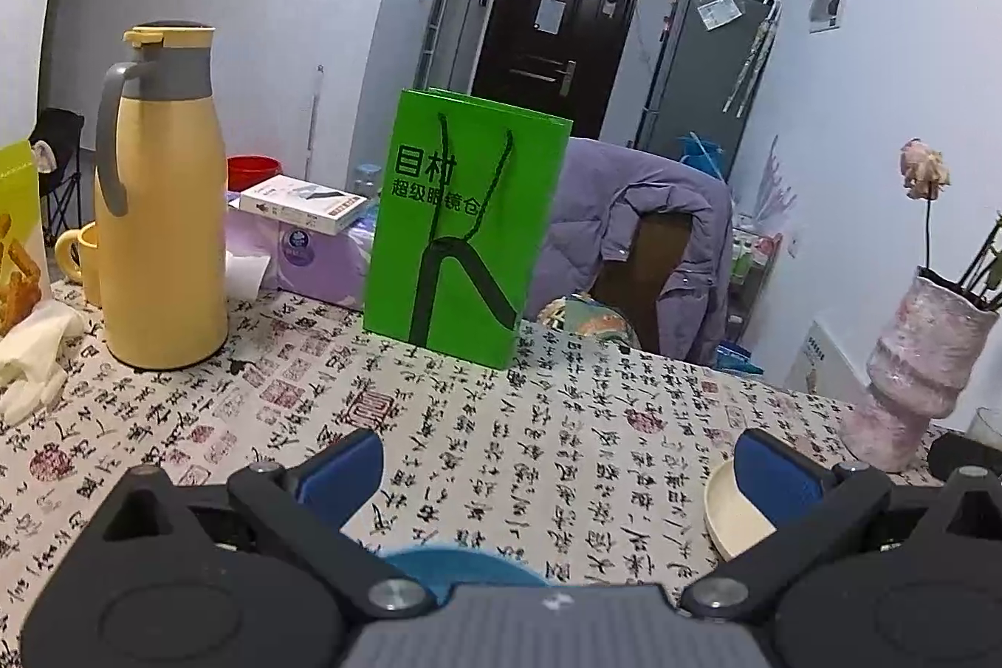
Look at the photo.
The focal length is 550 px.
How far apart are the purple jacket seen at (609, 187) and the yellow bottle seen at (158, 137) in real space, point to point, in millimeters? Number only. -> 997
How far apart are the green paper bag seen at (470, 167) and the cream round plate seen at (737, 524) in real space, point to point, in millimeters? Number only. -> 432
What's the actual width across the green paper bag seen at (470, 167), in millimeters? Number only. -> 177
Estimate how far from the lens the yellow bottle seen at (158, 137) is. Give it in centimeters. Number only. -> 35.8
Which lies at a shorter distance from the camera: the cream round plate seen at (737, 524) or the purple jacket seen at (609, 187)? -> cream round plate
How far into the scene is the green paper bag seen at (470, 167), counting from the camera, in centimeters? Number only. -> 53.9
